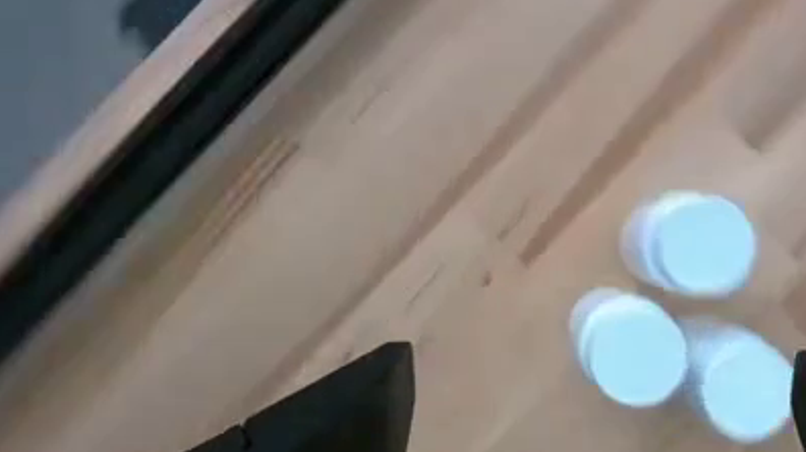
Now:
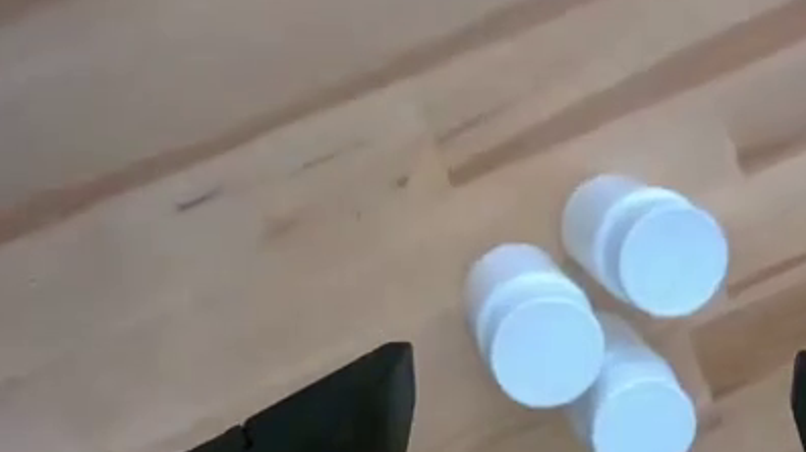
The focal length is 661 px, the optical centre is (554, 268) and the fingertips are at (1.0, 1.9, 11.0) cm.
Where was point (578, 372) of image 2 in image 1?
[669, 365]
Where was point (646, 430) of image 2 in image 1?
[753, 394]
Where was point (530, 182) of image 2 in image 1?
[584, 237]
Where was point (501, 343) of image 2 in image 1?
[596, 364]
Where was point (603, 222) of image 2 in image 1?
[644, 243]
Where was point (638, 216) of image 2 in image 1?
[663, 224]
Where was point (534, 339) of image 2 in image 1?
[619, 352]
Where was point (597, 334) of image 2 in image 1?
[672, 329]
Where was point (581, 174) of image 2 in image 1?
[622, 213]
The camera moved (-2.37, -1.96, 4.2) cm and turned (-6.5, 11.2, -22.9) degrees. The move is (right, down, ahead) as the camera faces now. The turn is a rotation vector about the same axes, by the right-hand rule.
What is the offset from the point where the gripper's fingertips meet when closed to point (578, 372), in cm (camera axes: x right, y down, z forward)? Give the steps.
In image 1: (669, 365)
Lens distortion: small
With the camera's turn undone = (669, 365) rotated by (6.5, -11.2, 22.9) degrees = (510, 301)
Parallax in y = 301 − 372 = -71 px
Pixels from centre = 301 − 268 = 33 px
Depth = (focal length × move down − pixels from centre × move ahead) / parallax = (661 × (-1.96) − 33 × 4.2) / (-71) = (-1295.56 − 138.6) / (-71) = -1434.16 / (-71) = 20.2 cm
Right of the camera = (x − centre x) × depth / focal length = (578 − 554) × 20.2 / 661 = 0.7 cm
Down from the camera = (y − centre y) × depth / focal length = (372 − 268) × 20.2 / 661 = 3.2 cm
From the fingertips = (right, down, depth) − fingertips = (0.7, 3.2, 20.2) − (1.0, 1.9, 11.0) = (-0.3, 1.3, 9.2) cm
Is that point where the fingertips would close? no
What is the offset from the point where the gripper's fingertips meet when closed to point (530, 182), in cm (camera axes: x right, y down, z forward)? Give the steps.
In image 1: (584, 237)
Lens distortion: small
With the camera's turn undone = (584, 237) rotated by (6.5, -11.2, 22.9) degrees = (482, 151)
Parallax in x = 482 − 530 = -48 px
Pixels from centre = 482 − 554 = -72 px
Depth = (focal length × move right − pixels from centre × move ahead) / parallax = (661 × (-2.37) − (-72) × 4.2) / (-48) = (-1566.57 − (-302.4)) / (-48) = -1264.17 / (-48) = 26.3 cm
Right of the camera = (x − centre x) × depth / focal length = (530 − 554) × 26.3 / 661 = -1.0 cm
Down from the camera = (y − centre y) × depth / focal length = (182 − 268) × 26.3 / 661 = -3.4 cm
From the fingertips = (right, down, depth) − fingertips = (-1.0, -3.4, 26.3) − (1.0, 1.9, 11.0) = (-2.0, -5.3, 15.3) cm
Is that point where the fingertips would close? no
